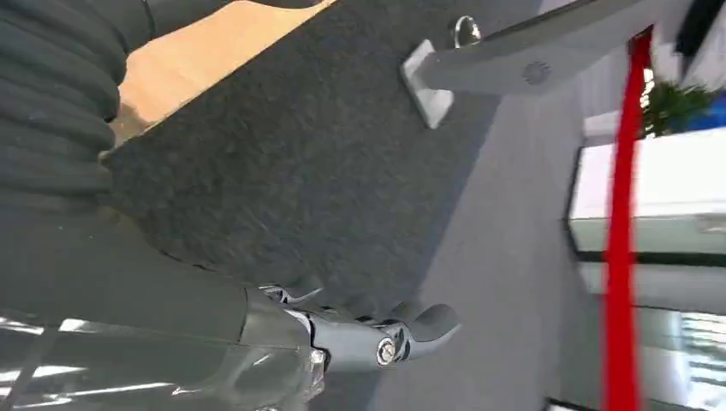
camera-to-spot at pixel (x=381, y=390) distance (metres)	1.4
camera depth of the spot at pixel (x=353, y=294) (metres)	1.3
Euclidean the spot at pixel (x=353, y=294)–the spot at pixel (x=381, y=390) (metres)	0.4
